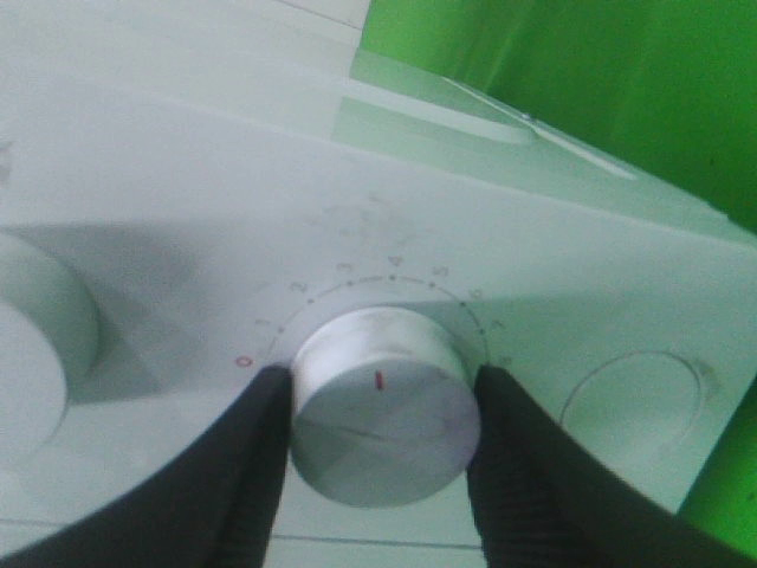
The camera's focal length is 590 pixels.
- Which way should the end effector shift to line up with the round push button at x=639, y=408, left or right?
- To center on the round push button at x=639, y=408, the arm must translate right.
